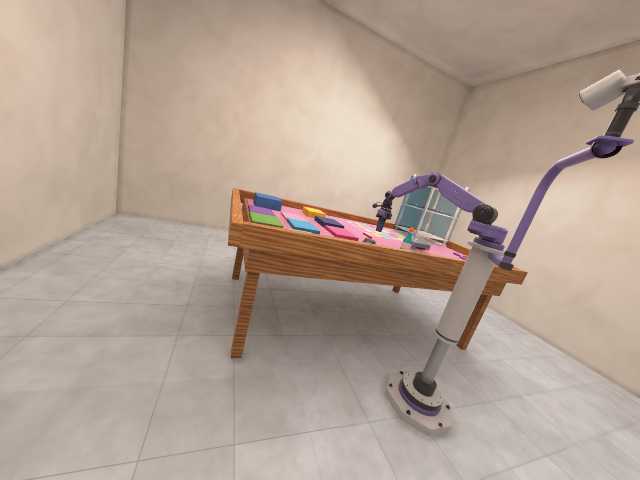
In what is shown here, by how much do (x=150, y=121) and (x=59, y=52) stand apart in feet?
3.752

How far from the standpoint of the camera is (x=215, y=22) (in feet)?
9.072

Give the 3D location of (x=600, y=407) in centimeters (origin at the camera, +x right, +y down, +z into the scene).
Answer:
(212.4, 126.8, 180.6)

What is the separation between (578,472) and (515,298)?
218.1 centimetres

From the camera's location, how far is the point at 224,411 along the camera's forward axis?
3.490ft

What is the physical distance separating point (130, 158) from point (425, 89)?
14.325 ft

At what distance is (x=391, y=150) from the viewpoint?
3.998m

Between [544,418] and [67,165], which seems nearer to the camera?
[544,418]

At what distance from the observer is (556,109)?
293.4 centimetres

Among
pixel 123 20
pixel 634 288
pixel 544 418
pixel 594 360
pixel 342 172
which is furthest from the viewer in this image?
pixel 342 172

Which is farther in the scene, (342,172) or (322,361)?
(342,172)

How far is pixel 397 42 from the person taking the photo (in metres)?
3.440

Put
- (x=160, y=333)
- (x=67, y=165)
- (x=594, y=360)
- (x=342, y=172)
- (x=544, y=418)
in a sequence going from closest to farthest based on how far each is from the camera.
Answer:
(x=160, y=333) < (x=544, y=418) < (x=67, y=165) < (x=594, y=360) < (x=342, y=172)

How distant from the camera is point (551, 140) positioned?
9.624 ft

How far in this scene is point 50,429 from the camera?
849 mm

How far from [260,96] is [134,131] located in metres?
1.577

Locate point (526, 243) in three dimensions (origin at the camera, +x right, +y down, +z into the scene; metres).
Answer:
(2.607, 0.044, 3.011)

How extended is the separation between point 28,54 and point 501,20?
13.622ft

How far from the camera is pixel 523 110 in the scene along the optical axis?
10.748 feet

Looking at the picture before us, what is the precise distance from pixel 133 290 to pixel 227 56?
112.79 inches

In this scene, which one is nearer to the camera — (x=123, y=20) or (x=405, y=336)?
(x=405, y=336)

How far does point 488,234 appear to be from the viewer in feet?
3.457

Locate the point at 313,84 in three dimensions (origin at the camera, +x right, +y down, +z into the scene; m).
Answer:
(-0.090, -2.152, 3.301)
